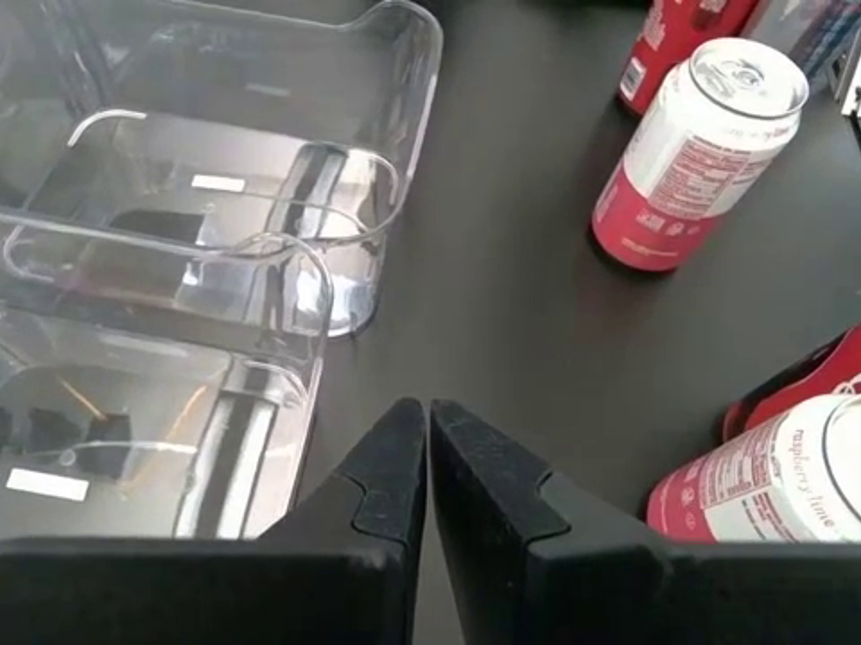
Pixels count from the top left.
(1) The pinkish-red can width? (in inches)
Solution: 2.5
(2) Camera distance of the pinkish-red can? (in inches)
Solution: 11.0
